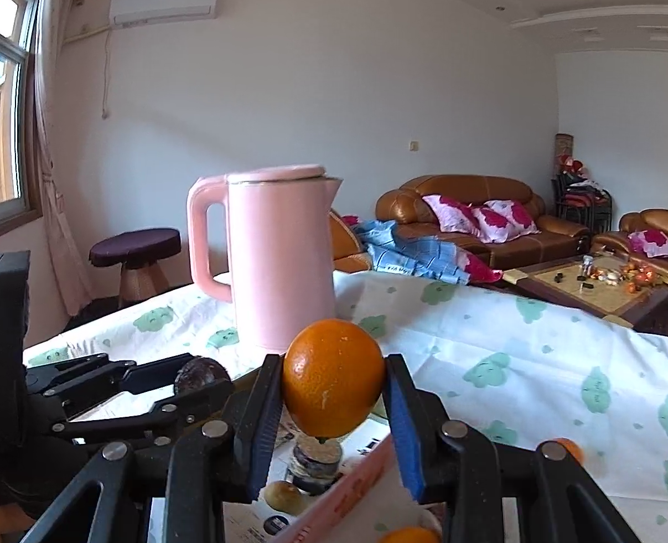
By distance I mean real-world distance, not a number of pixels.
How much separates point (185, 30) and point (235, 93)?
68.1 cm

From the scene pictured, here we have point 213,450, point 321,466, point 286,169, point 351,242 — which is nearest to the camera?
point 213,450

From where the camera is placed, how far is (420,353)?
16.41 inches

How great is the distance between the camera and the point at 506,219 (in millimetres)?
2618

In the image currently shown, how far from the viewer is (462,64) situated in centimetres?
281.4

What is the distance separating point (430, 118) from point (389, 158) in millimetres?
608

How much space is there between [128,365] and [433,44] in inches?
137.59

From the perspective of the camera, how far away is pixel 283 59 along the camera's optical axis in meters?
2.213

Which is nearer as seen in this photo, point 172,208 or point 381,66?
point 172,208

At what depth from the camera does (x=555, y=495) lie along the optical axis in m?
0.048

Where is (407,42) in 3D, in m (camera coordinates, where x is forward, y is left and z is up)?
(2.537, -0.668, 2.083)

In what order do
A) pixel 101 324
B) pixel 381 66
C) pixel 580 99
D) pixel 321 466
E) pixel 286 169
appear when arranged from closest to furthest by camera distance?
pixel 321 466, pixel 286 169, pixel 101 324, pixel 381 66, pixel 580 99

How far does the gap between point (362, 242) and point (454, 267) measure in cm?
46.7

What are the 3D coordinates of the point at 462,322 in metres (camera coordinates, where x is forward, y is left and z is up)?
(0.424, -0.171, -0.067)

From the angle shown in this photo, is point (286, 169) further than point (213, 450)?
Yes

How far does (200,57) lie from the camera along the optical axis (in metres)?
1.975

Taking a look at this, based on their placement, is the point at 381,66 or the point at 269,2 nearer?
the point at 269,2

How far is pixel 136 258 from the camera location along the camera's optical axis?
1.718 metres

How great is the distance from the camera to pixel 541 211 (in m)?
3.173

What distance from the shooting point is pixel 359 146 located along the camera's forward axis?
8.702ft

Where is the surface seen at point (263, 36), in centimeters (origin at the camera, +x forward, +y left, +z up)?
(209.3, 52.9, 178.9)

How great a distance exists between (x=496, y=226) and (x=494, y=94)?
171.7cm

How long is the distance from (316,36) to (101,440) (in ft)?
9.474
